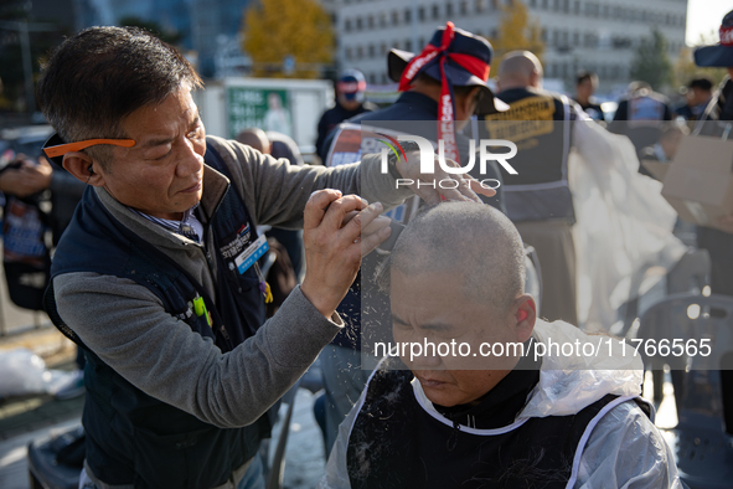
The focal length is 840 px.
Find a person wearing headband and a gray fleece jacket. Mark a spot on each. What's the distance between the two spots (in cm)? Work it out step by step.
Person wearing headband: pixel (432, 119), depth ~ 221.3 cm
Gray fleece jacket: pixel (173, 340), depth ~ 148.3 cm
Difference across the image ~ 71.8 cm
Depth difference = 221.3 - 148.3 = 73.0 cm
Straight-line distance = sqrt(difference across the image**2 + depth difference**2) = sqrt(71.8**2 + 73.0**2) = 102.4 cm
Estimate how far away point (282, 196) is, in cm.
182.5
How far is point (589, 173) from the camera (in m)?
2.73
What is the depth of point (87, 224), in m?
1.58
